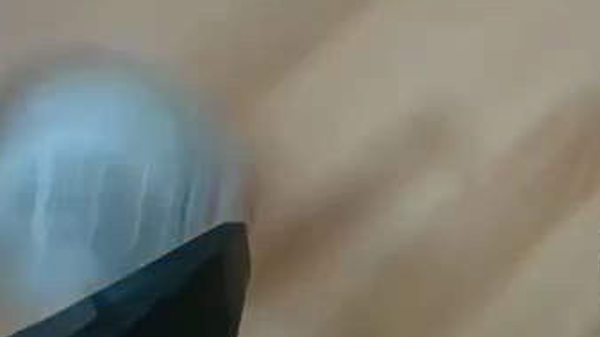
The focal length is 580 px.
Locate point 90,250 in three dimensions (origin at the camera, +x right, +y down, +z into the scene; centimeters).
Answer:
(-8.8, 3.5, 26.0)

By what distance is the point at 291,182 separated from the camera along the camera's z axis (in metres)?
0.26

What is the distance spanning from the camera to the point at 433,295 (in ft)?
0.85

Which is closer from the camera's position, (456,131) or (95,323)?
(95,323)

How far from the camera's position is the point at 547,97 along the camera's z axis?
25.9 centimetres

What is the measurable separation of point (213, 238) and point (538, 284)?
0.671 ft

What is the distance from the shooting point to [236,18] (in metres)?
0.26

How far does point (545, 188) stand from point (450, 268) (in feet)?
0.19

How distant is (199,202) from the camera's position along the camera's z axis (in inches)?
10.21

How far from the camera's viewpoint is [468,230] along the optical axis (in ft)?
0.85

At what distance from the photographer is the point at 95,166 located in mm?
260

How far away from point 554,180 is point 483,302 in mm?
66

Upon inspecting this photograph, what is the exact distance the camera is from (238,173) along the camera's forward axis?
0.851 feet

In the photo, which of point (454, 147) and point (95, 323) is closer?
point (95, 323)

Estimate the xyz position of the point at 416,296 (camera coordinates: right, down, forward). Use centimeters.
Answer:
(5.3, 5.8, 25.8)

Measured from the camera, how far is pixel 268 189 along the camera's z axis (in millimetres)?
259

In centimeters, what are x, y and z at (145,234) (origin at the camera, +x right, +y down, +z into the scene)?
(-6.5, 2.8, 25.9)

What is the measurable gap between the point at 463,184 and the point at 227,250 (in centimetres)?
18.4

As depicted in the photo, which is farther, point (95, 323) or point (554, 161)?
point (554, 161)

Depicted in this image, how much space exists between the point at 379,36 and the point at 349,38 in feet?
0.05

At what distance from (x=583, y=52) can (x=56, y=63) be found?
0.780 feet
